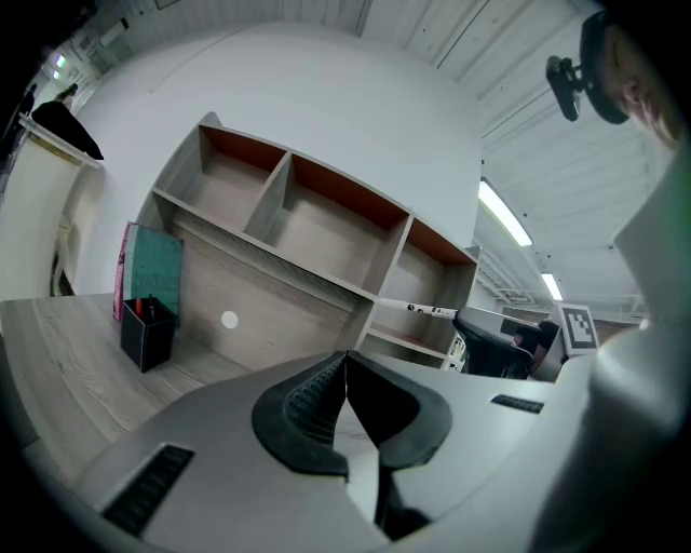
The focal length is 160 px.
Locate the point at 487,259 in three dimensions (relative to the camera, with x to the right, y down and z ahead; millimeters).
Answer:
(2911, -279, 2672)

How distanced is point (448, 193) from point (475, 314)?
22.63 inches

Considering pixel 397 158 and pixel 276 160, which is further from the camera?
pixel 397 158

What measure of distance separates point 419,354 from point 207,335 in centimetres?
63.3

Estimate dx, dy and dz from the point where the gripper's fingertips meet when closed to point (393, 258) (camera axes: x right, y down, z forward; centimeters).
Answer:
(9.7, -8.5, 22.6)

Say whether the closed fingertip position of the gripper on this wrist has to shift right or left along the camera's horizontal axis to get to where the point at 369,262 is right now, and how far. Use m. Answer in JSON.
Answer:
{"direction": "right", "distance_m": 0.066}

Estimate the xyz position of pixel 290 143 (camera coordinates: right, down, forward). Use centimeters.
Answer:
(-17.1, -41.9, 42.6)

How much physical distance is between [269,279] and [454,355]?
2.79m

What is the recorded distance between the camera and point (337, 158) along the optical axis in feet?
1.49

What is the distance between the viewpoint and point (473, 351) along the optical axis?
165 millimetres

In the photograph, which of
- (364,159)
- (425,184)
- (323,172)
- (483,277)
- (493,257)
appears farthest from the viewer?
(483,277)

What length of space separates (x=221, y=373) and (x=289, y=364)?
0.41m

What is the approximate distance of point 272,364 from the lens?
0.40 meters

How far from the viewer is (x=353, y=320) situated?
39.5 centimetres

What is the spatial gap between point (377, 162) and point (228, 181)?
1.572ft

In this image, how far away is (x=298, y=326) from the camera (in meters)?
0.42

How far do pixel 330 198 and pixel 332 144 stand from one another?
8.35 inches

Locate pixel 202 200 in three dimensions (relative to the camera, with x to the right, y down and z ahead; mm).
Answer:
(-428, -222, 375)

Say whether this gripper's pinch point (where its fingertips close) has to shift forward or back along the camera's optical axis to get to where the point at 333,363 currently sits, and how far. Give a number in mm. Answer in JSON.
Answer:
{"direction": "back", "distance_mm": 21}

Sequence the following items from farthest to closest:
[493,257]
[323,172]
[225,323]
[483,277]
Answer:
[483,277], [493,257], [225,323], [323,172]

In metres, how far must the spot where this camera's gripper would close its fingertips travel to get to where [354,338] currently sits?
0.24

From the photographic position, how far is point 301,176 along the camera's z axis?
382 millimetres

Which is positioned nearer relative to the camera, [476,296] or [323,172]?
[323,172]

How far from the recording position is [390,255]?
0.36 m

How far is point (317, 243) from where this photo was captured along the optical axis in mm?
439

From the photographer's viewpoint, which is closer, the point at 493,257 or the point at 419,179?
the point at 419,179

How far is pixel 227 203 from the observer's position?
15.40 inches
